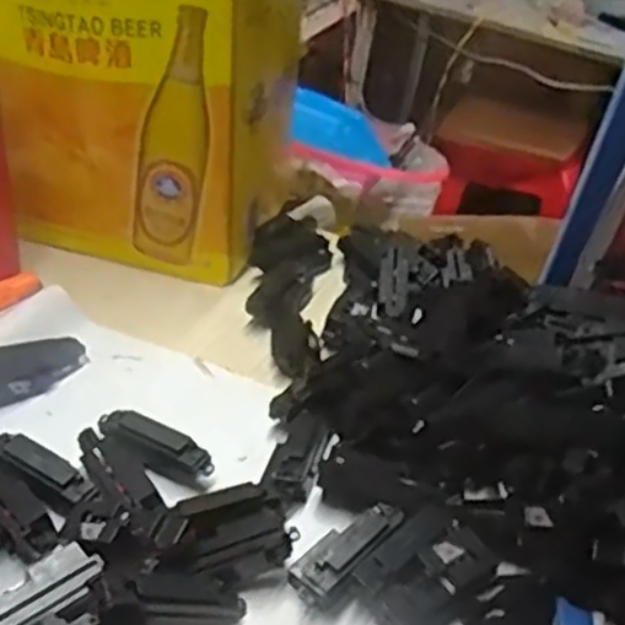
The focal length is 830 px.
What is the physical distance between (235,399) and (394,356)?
15.0 centimetres

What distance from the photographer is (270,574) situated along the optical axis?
1.900 feet

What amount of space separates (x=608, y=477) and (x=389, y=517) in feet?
0.51

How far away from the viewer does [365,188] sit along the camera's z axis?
126.8 cm

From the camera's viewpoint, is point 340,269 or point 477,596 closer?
point 477,596

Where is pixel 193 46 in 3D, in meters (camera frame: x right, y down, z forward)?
(-0.106, -0.232, 0.763)

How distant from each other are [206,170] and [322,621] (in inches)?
18.06

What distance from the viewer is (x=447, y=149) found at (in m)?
1.86

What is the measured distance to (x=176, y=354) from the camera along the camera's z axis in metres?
0.80

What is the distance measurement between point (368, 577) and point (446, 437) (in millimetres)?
136

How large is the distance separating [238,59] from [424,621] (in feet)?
1.71

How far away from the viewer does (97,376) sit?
76.0 cm

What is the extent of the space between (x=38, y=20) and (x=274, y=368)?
375 millimetres

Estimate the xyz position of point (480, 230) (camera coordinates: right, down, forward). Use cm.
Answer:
(22.0, -10.4, 113.1)

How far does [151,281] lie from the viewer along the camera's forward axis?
90.1 cm

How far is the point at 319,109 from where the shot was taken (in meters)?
1.52

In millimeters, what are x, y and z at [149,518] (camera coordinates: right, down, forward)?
(-115, 146, 571)

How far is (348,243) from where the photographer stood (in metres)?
0.95

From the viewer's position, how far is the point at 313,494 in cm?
64.5
